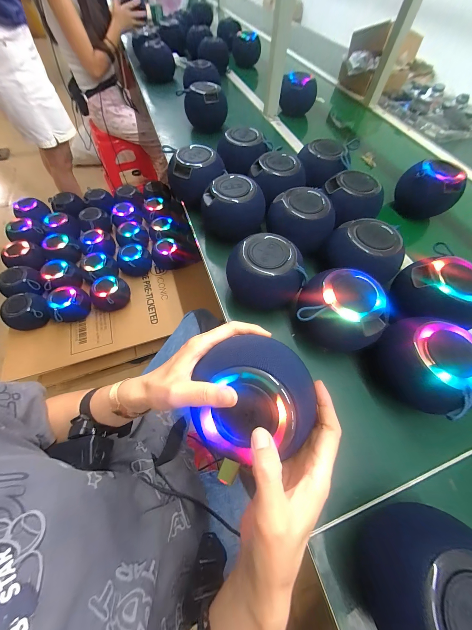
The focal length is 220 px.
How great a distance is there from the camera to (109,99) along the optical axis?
121.1 centimetres

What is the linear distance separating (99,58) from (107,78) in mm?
187

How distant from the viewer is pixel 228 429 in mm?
213

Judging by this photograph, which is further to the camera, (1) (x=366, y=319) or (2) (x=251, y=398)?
(1) (x=366, y=319)

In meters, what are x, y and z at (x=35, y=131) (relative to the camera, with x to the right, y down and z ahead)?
(-0.833, -0.763, 0.933)

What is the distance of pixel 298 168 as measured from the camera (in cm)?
48.5

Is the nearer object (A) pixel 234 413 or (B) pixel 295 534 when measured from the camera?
(B) pixel 295 534

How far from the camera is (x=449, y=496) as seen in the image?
29.6cm

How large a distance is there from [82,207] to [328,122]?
4.070 feet

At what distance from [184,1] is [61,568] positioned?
8.586ft

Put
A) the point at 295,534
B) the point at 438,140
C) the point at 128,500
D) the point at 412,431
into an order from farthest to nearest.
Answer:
the point at 438,140, the point at 412,431, the point at 128,500, the point at 295,534

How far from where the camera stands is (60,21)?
3.146 ft

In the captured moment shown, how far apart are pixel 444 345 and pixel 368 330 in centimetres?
9.1

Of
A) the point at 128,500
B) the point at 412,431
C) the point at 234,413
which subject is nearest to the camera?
the point at 234,413

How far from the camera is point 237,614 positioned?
18.2cm

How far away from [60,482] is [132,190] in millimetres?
1202

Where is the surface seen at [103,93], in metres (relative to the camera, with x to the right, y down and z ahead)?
(-0.697, -1.160, 1.179)

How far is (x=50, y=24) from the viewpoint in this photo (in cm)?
97.4

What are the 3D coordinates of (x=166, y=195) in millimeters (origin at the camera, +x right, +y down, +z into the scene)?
(-340, -583, 1099)

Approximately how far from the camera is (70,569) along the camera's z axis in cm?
18.2

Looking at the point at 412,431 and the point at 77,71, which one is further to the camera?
the point at 77,71

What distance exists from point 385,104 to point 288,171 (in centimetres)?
83.6

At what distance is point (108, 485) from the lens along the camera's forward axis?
0.863ft
